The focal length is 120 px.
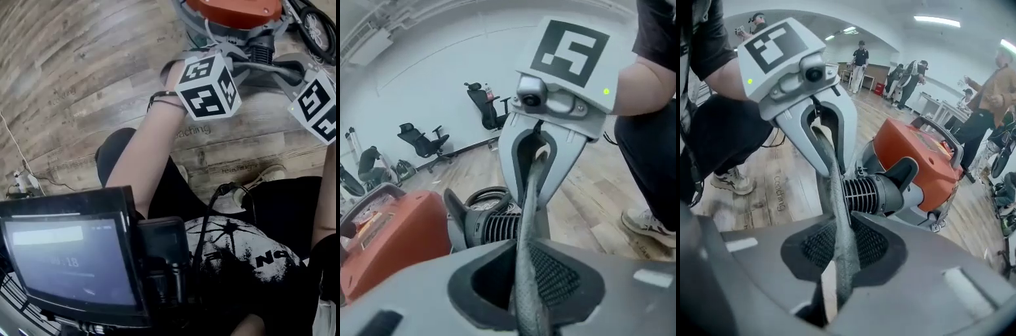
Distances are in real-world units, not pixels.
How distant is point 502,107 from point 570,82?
241.2cm

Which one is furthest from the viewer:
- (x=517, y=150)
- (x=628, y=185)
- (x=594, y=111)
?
(x=628, y=185)

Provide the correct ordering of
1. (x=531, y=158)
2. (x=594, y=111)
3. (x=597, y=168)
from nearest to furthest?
(x=594, y=111) → (x=531, y=158) → (x=597, y=168)

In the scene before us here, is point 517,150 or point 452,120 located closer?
point 517,150

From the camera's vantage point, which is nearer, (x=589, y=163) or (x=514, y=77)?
(x=589, y=163)

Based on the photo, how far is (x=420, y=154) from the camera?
6.612ft

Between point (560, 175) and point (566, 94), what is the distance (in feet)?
0.269

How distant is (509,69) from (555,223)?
2621mm

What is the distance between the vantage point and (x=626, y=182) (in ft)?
1.807

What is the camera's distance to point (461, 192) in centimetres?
103.3

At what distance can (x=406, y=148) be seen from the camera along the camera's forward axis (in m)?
2.376

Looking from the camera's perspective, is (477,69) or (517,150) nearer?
(517,150)

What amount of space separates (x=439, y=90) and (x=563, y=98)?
277.8cm

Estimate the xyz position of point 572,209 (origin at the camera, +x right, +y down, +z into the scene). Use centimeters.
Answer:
(32.1, 20.6, 53.9)

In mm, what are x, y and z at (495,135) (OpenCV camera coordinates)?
(-262, -680, 2515)

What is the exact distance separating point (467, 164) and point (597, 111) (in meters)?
1.763

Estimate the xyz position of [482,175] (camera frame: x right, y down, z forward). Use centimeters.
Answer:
(-25.8, 7.5, 122.7)

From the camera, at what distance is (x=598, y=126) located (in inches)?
3.98

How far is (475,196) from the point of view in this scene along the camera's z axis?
2.533 feet

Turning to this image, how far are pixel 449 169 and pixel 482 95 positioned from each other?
1283 millimetres

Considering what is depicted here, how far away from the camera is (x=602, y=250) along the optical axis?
317mm

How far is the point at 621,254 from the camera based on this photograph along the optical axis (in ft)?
0.891

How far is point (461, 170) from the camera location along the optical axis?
1.563 metres
